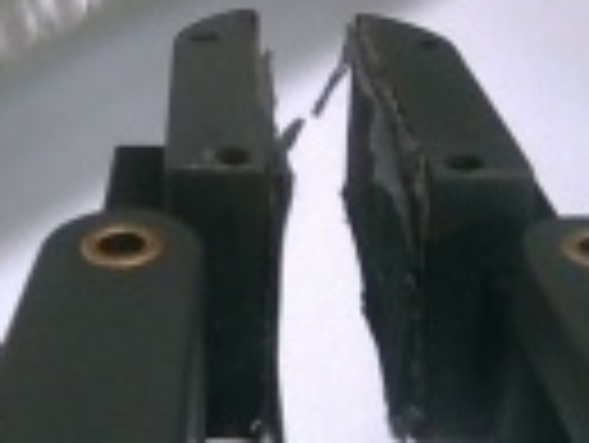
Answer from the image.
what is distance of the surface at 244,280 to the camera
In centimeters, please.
The camera is 8.5 cm from the surface at 244,280.
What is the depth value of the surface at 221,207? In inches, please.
The depth is 3.3 in.
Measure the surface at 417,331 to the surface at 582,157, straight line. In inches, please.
Just about 10.6 in.
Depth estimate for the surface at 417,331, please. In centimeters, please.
It's about 8.8 cm away.
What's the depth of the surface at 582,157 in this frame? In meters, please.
The surface at 582,157 sits about 0.341 m away.
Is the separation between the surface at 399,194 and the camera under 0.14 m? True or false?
True.
